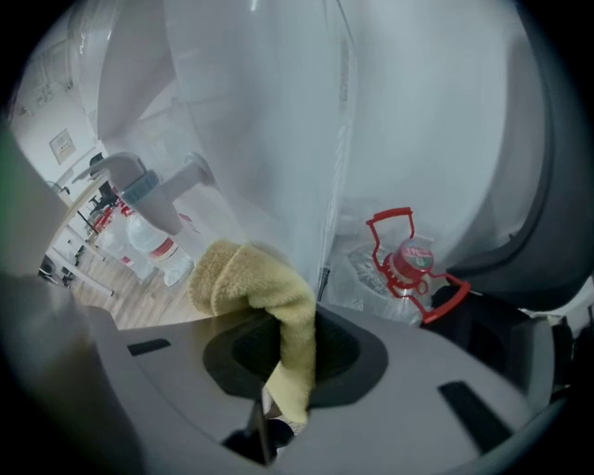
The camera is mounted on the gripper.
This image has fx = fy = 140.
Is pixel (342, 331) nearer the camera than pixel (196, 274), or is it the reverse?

pixel (342, 331)

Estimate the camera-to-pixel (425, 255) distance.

6.7 inches

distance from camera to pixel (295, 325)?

3.1 inches

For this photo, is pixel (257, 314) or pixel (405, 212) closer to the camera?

pixel (257, 314)

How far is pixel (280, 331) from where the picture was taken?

3.4 inches

